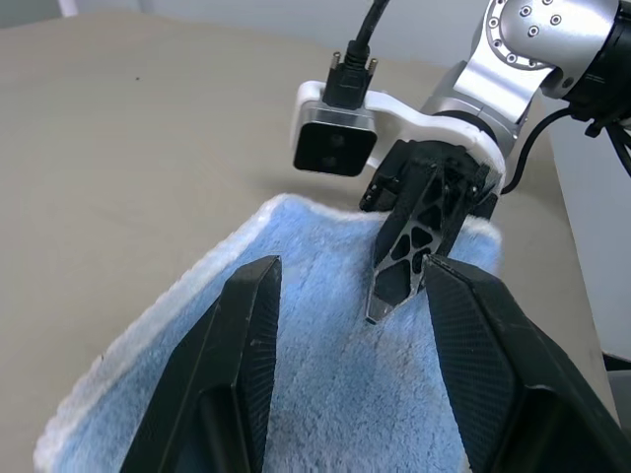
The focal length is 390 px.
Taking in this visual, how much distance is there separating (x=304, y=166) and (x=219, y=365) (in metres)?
0.159

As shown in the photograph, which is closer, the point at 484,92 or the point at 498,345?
the point at 498,345

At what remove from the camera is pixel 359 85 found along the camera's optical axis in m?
0.183

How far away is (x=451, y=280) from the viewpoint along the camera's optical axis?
0.086 meters

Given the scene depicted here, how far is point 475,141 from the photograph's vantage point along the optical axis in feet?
0.608

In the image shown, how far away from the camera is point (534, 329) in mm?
68

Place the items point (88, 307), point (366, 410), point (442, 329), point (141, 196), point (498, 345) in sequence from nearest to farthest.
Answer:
point (498, 345), point (442, 329), point (366, 410), point (88, 307), point (141, 196)

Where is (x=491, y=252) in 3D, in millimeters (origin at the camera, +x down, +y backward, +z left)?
(6, -163, -74)

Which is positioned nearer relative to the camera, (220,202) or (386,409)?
(386,409)

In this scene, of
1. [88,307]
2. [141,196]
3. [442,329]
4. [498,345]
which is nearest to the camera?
[498,345]

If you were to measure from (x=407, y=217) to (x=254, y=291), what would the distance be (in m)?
0.087

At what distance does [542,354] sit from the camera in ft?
0.207

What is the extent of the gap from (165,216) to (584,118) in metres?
0.282

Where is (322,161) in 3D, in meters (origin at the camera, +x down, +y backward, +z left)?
(-0.041, -0.207, -0.004)

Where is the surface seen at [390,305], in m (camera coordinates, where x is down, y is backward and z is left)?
(0.025, -0.141, -0.027)

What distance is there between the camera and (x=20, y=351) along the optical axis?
0.178m

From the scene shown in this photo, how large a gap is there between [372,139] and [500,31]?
10.0cm

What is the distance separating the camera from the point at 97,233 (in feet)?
0.801

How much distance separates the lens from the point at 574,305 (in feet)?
0.767

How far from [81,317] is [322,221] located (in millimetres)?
132

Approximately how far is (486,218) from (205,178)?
8.08 inches

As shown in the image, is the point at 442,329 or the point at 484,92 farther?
the point at 484,92

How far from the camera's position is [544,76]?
21.6cm
